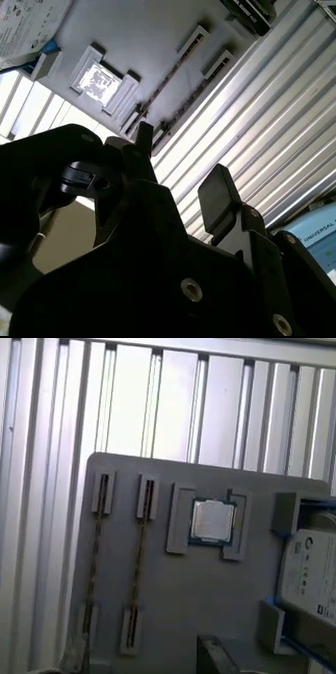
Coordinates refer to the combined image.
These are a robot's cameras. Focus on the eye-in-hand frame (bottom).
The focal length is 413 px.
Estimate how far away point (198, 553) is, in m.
0.344
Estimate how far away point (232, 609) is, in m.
0.347
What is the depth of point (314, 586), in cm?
28.7
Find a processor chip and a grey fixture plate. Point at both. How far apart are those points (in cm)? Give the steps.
Processor chip: at (212, 521), depth ≈ 33.2 cm
Grey fixture plate: at (197, 609), depth ≈ 34.7 cm
Gap in the image plane ≈ 7.4 cm
Depth gap = 34.7 − 33.2 = 1.5 cm
Total distance = √(gap in the image plane² + depth gap²) = √(7.4² + 1.5²) = 7.6 cm
